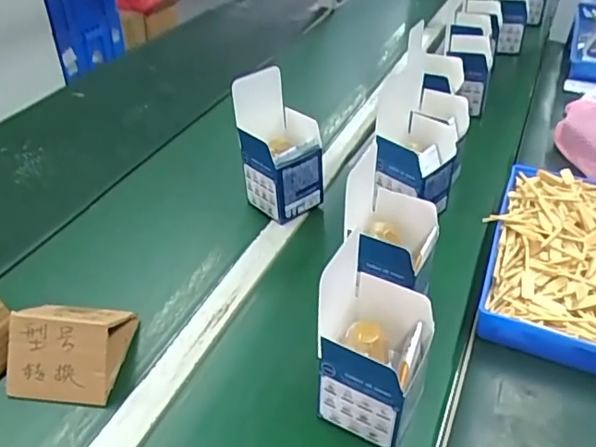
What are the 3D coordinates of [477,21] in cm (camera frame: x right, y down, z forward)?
(38.8, -43.7, 119.9)

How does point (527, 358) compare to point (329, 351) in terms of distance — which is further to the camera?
point (527, 358)

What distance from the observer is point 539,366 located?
58.9 cm

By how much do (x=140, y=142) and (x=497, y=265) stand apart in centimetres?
65.3

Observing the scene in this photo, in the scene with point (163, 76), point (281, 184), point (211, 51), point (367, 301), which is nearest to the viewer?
point (367, 301)

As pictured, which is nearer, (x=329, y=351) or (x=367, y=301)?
(x=329, y=351)

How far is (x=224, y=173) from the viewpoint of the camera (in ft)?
3.330

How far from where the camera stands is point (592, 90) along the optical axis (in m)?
1.101

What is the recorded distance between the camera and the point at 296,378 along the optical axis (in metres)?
0.575

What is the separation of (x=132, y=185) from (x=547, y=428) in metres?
0.755

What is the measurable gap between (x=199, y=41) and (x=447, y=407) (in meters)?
1.002

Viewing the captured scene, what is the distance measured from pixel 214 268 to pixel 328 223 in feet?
0.629

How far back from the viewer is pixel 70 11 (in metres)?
2.215

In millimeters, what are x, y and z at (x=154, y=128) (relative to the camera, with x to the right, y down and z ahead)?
(-260, -172, 1006)

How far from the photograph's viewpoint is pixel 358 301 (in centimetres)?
52.7

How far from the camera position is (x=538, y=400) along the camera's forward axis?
550mm

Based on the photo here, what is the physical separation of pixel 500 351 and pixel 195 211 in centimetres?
60.2

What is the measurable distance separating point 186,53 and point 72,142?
1.236 feet

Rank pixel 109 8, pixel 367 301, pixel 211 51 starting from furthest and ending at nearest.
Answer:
pixel 109 8, pixel 211 51, pixel 367 301

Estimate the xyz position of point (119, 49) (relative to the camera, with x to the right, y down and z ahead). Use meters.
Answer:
(-0.792, -0.773, 2.464)

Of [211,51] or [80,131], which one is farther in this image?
[211,51]

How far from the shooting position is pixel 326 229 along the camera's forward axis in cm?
80.1

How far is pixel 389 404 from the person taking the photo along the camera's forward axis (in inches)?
18.33
